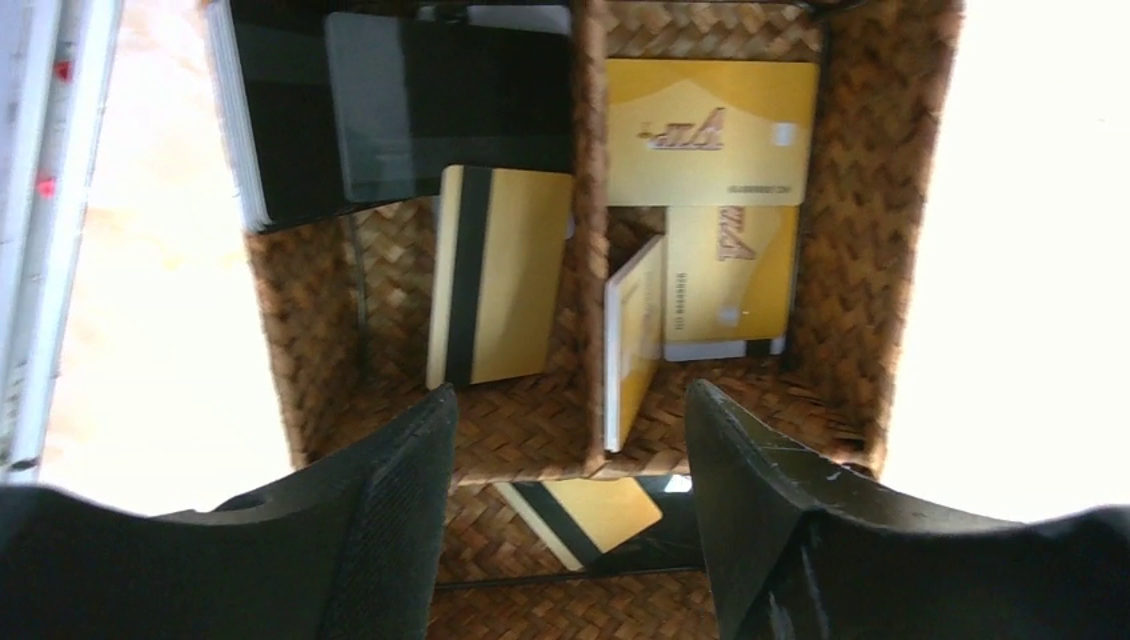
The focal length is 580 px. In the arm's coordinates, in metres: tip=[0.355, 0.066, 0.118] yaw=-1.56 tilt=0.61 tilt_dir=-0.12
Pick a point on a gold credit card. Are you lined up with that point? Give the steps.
Gold credit card: pixel (504, 206)
Going straight down, the gripper lands at: (553, 303)
Offset right in the picture ≈ -0.020 m
Offset up in the picture ≈ 0.042 m
Picture right, in the arm's axes = (cos(yaw), sin(yaw)) = (cos(-1.56), sin(-1.56)) = (0.011, -1.000)
Picture up, in the arm's axes = (-sin(yaw), cos(yaw)) = (1.000, 0.011)
Move = offset right × picture right + offset up × picture up = -0.020 × (0.011, -1.000) + 0.042 × (1.000, 0.011) = (0.042, 0.020) m
New position = tip + move = (0.355, 0.066) + (0.042, 0.020) = (0.397, 0.086) m
Distance to move = √(0.042² + 0.020²) = 0.047 m
Lined up (within 0.02 m)? 0.047 ≥ 0.02, so no
